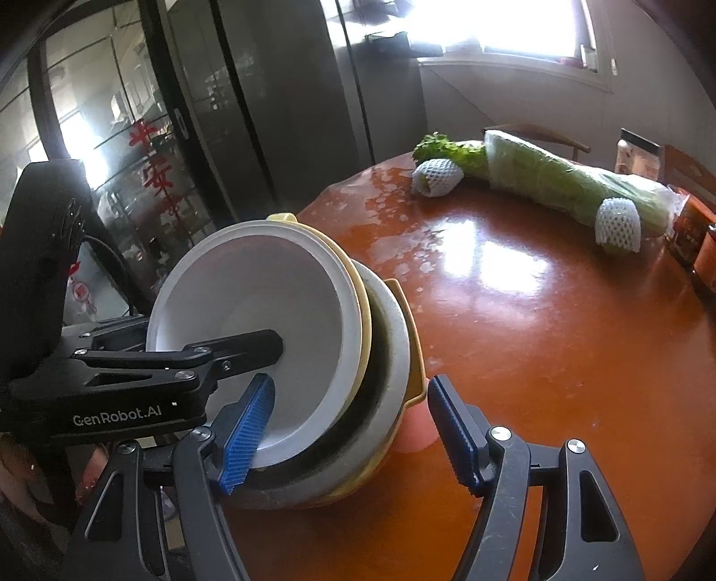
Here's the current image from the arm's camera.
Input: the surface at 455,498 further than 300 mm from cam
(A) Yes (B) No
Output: (B)
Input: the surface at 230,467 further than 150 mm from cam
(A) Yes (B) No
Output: (B)
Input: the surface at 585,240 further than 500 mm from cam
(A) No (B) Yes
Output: (A)
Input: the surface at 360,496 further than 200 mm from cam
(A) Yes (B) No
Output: (B)
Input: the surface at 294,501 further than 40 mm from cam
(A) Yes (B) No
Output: (A)
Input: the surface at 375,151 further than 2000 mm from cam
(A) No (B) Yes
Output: (A)
